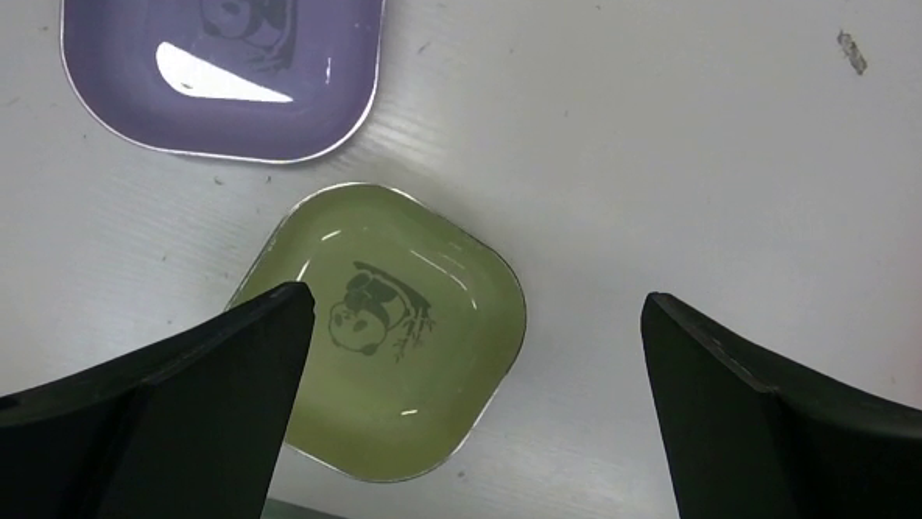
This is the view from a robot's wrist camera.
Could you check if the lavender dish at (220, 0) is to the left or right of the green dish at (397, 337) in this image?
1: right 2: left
2: left
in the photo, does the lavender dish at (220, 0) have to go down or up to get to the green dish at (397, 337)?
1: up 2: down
2: down
